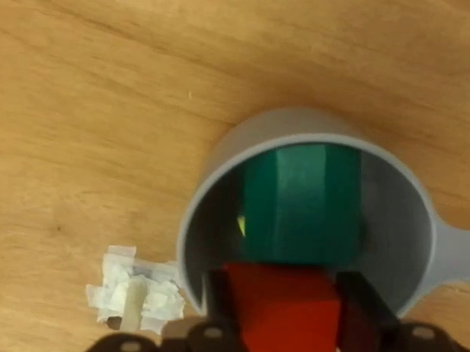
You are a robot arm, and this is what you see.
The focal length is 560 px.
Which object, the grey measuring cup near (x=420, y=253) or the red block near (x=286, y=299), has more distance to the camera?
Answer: The grey measuring cup is the farther one.
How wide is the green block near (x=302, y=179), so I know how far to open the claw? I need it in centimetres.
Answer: I'd say 3.6 cm.
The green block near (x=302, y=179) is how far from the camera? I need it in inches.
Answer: 6.5 in from the camera.
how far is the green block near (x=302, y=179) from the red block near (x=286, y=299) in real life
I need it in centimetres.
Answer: About 3.7 cm, straight-line.
